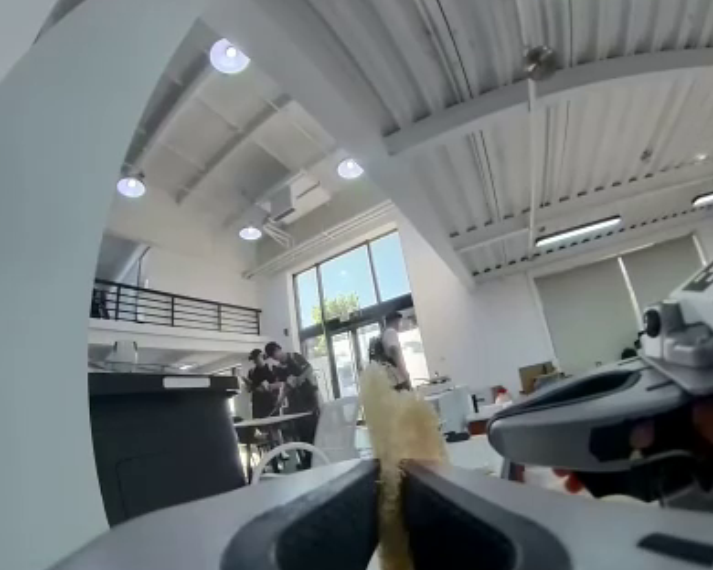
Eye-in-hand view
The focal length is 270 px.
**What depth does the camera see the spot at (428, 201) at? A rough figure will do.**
It's roughly 2.7 metres from the lens.

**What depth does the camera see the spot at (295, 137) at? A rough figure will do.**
It's roughly 4.8 metres from the lens.

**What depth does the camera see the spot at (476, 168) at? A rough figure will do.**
It's roughly 2.4 metres from the lens.

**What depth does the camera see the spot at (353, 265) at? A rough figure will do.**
It's roughly 6.7 metres from the lens.

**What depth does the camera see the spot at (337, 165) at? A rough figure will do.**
It's roughly 5.2 metres from the lens.

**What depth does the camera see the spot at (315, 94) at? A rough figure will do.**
It's roughly 1.3 metres from the lens.

